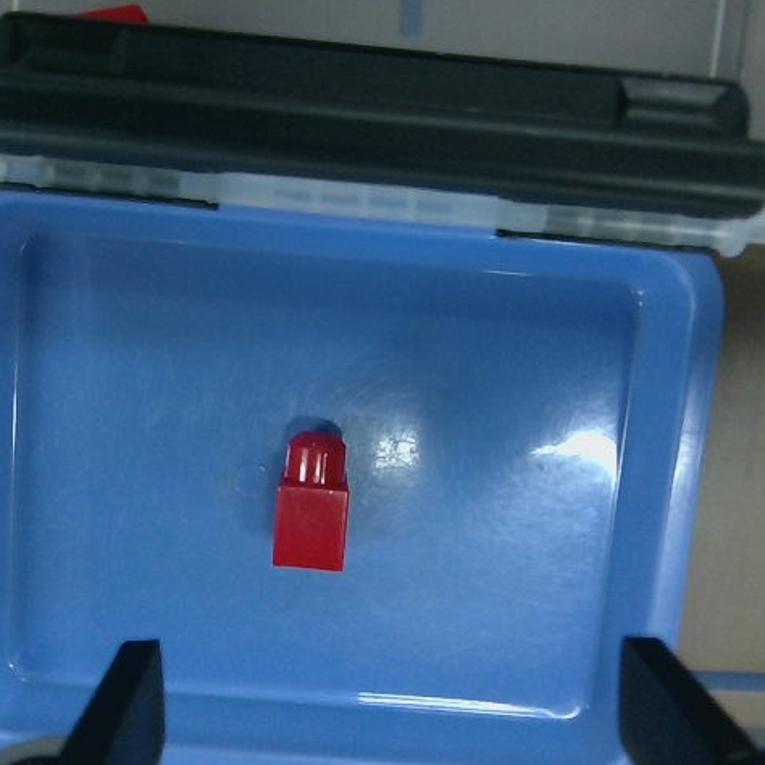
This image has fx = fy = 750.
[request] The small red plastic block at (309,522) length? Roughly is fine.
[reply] ~6 centimeters
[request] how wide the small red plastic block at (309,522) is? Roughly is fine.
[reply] ~3 centimeters
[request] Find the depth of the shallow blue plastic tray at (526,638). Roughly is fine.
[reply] ~36 centimeters
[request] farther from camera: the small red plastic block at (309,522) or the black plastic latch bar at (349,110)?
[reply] The small red plastic block
